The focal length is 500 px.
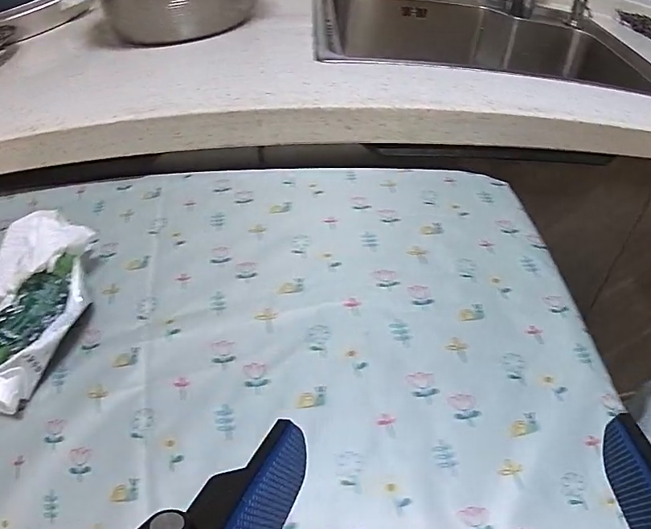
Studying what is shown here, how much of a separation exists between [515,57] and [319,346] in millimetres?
785

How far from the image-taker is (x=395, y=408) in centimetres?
29.9

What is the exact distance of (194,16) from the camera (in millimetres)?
554

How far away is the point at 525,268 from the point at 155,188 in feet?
1.17

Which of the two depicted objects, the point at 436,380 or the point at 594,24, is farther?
the point at 594,24

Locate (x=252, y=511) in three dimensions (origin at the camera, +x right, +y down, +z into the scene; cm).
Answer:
(-1.6, 4.7, 8.7)

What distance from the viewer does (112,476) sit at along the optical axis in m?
0.27

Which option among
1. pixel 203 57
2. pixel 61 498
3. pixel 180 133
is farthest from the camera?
pixel 203 57

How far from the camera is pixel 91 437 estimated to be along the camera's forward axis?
285mm

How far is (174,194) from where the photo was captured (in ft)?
1.53

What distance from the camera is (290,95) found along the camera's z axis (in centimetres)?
46.3

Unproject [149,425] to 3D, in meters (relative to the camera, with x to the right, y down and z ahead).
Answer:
(-0.118, 0.099, 0.293)

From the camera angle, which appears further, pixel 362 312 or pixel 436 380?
pixel 362 312

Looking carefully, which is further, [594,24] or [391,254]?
[594,24]

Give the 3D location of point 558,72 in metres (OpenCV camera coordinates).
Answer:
(0.446, -0.397, 0.864)

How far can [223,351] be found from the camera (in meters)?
0.33

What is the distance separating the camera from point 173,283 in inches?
14.96

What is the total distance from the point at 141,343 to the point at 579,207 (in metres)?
0.53

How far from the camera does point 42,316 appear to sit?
32.4cm

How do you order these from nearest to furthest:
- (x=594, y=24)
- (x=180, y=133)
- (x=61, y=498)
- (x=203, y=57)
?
(x=61, y=498) → (x=180, y=133) → (x=203, y=57) → (x=594, y=24)

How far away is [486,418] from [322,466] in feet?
0.36

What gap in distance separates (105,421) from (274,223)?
0.22 metres

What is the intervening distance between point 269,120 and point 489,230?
0.23m
